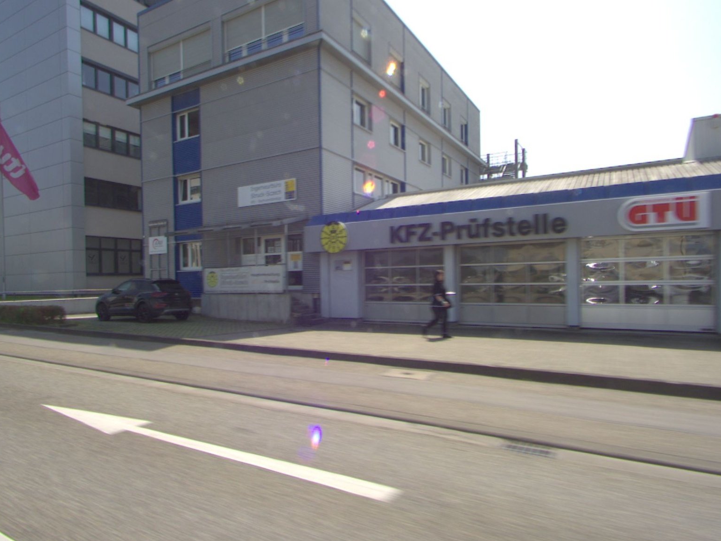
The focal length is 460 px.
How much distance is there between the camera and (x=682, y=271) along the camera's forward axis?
67.0 ft

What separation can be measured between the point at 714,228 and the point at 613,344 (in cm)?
362

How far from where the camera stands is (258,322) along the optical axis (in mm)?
16405

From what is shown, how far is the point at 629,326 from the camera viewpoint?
42.0 feet

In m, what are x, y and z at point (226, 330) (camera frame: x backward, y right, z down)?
(-13.42, -4.00, 1.72)

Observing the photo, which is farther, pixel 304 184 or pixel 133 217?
pixel 133 217

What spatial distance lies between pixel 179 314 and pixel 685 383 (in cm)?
1533

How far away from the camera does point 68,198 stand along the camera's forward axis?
25.0 metres

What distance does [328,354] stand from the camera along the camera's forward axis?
8.03m

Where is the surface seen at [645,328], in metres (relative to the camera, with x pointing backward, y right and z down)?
(-12.61, 7.60, 1.50)

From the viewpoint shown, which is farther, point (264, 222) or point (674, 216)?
point (264, 222)

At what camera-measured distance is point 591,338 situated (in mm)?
11695

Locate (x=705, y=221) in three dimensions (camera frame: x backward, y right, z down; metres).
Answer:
(-11.23, 8.10, -1.11)

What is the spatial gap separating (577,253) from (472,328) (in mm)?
3594

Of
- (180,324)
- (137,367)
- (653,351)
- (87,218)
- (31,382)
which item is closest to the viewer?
(31,382)

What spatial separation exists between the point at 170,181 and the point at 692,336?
20.3m

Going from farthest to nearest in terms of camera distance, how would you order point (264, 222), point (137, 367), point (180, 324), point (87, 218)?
point (87, 218) > point (264, 222) > point (180, 324) > point (137, 367)

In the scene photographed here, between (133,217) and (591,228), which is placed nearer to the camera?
(591,228)

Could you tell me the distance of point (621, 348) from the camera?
9.95 metres

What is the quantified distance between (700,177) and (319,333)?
11676mm

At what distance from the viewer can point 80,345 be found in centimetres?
1020

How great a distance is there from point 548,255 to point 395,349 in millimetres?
15325

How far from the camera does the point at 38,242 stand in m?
26.6
